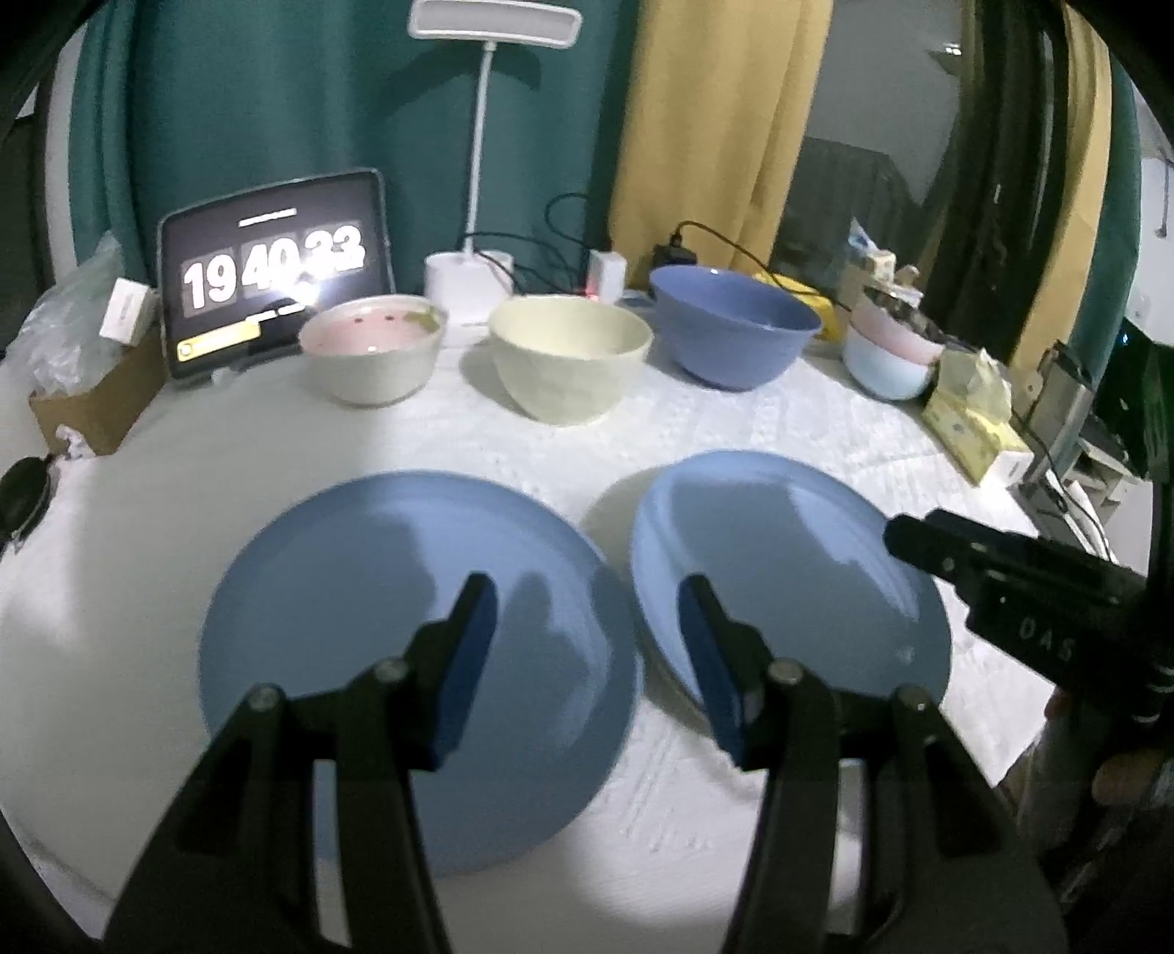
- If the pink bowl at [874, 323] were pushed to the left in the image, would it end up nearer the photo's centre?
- yes
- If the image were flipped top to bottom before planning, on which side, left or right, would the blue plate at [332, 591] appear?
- left
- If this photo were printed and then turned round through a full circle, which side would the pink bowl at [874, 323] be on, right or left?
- right
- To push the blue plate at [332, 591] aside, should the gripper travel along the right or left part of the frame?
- left
